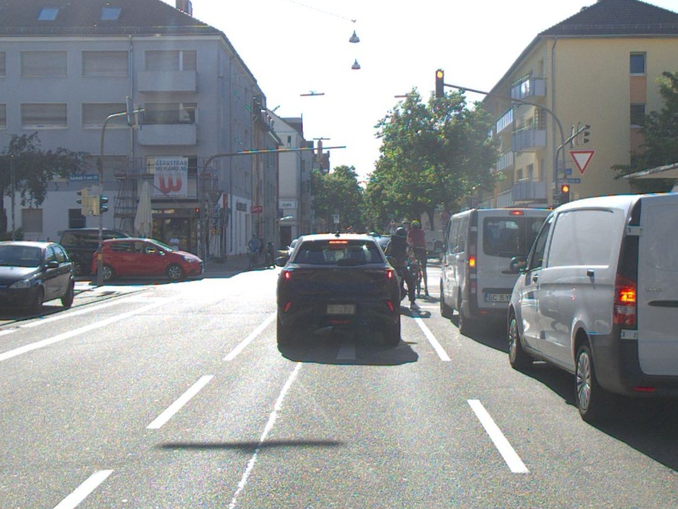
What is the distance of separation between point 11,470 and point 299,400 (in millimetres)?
3152

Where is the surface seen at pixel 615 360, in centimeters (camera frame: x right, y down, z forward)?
(219, 80, 791)

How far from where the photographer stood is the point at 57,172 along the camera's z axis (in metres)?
56.9

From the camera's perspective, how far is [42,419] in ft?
28.4

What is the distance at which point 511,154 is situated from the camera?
69.7m

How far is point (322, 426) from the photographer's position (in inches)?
320

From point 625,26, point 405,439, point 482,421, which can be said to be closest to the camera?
point 405,439

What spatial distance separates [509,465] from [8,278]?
15.9 m

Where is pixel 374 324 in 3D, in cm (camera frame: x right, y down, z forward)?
(51, 96, 1448)

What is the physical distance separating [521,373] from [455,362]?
3.56ft

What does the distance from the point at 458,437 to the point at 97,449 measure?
274cm

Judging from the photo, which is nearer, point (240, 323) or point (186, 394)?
point (186, 394)

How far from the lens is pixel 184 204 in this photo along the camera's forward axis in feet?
185

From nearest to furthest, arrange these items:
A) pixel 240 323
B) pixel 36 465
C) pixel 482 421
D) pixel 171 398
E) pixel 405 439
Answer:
pixel 36 465
pixel 405 439
pixel 482 421
pixel 171 398
pixel 240 323

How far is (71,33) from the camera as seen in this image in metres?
56.3

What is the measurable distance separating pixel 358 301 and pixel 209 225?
43370 millimetres

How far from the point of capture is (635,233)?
304 inches

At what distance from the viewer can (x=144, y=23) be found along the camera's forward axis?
57.3 metres

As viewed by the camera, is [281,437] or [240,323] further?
[240,323]

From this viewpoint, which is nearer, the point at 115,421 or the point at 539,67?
the point at 115,421

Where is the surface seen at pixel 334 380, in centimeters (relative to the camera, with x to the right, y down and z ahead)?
(-5, 127, 1063)

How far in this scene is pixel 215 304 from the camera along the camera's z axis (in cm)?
2281

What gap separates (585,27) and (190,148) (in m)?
23.0
